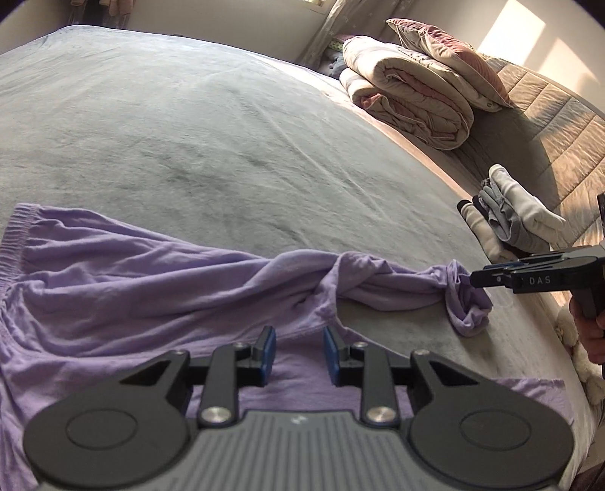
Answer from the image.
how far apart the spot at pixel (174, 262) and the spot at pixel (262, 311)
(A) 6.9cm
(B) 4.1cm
A
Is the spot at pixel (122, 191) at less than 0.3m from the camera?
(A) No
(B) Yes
B
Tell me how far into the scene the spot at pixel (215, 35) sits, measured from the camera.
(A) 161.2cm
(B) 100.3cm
A
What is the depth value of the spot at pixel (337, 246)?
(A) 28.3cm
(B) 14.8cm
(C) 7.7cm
A
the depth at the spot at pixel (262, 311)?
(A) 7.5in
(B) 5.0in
A
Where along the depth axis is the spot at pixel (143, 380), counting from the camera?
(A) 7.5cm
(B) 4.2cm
A
